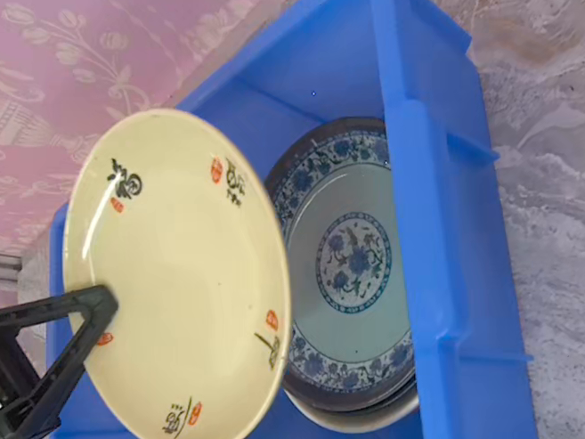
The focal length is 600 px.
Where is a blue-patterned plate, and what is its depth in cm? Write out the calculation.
Position in the image: (332, 193)
Edges: (327, 123), (352, 411)
Span in pixels = sqrt((352 - 327)^2 + (411 - 123)^2) = 289 px
True span ≈ 15.4 cm
Depth = focal length * true span / span in pixels = 600 * 15.4 / 289 = 32.0 cm
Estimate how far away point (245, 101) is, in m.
0.347
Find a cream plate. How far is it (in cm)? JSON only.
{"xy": [172, 234], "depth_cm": 29.9}
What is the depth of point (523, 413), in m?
0.277
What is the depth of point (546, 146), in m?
0.298
